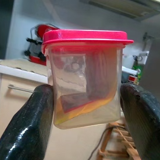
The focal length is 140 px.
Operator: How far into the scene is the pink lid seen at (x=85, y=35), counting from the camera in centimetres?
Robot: 8.5
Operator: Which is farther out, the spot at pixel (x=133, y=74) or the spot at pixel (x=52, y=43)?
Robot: spot at pixel (x=133, y=74)
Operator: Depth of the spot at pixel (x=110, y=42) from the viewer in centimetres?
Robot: 8.9
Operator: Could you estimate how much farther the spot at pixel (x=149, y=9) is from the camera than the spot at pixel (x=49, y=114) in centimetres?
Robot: 79.0
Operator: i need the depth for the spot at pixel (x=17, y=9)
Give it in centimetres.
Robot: 102.9
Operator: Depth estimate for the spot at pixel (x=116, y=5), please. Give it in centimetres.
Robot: 92.9
